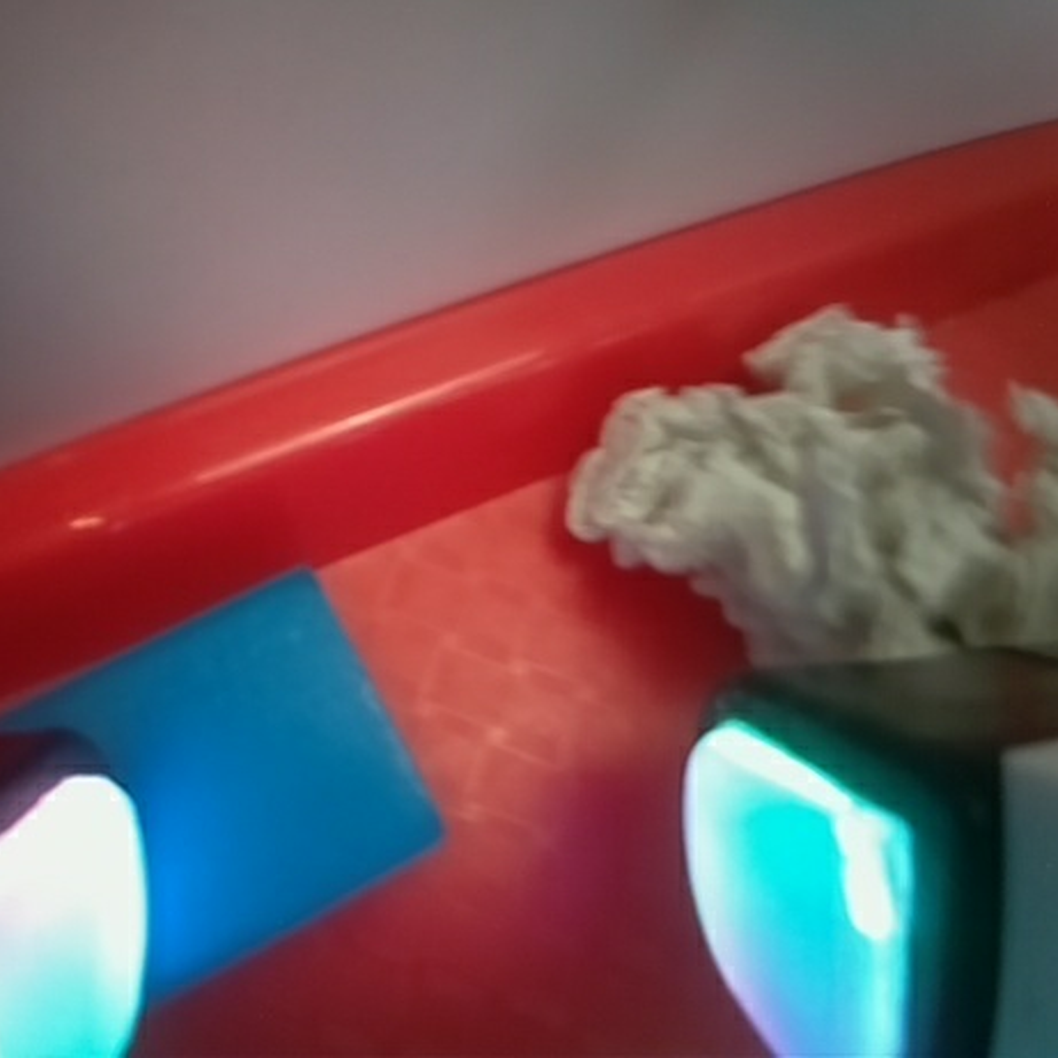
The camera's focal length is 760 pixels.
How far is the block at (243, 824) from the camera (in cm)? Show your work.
Physical span ≈ 3.2 cm
Endpoints: (148, 643), (298, 928)
Apparent span = √((298 - 148)² + (928 - 643)²) = 322 px
Depth = focal length × physical span / apparent span = 760 × 3.2 / 322 = 7.6 cm
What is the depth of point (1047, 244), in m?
0.107
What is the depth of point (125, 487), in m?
0.073
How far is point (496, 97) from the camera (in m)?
0.066
